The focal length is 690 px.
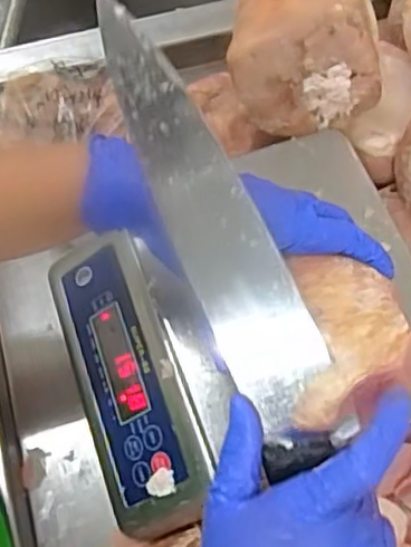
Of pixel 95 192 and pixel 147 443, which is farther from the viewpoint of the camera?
pixel 147 443

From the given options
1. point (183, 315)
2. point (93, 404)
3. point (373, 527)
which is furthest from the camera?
point (93, 404)

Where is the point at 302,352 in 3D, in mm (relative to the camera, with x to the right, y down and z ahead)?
(49, 40, 356)

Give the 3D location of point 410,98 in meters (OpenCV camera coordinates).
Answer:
(0.177, -0.151, 0.581)

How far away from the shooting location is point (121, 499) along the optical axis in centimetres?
51.4

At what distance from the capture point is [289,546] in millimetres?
339

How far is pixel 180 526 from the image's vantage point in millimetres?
507

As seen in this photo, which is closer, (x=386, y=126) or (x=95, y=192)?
(x=95, y=192)

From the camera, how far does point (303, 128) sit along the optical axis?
1.799 ft

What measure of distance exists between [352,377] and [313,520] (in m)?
0.071

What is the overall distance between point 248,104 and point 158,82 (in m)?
0.223

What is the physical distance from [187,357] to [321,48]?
0.246 m

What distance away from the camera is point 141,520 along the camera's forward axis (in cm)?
50.2

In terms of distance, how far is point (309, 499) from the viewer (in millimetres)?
338

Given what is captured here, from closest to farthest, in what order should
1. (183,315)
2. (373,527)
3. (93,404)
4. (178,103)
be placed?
1. (178,103)
2. (373,527)
3. (183,315)
4. (93,404)

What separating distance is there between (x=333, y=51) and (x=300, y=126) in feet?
0.223

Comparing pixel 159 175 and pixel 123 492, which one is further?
pixel 123 492

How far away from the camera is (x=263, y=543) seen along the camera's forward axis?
0.343m

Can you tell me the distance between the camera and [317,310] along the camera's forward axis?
14.74 inches

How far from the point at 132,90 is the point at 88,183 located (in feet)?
0.223

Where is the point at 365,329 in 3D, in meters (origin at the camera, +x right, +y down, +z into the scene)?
(0.086, 0.030, 0.369)

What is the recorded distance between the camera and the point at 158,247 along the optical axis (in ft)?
1.243

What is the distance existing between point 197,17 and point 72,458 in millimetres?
411
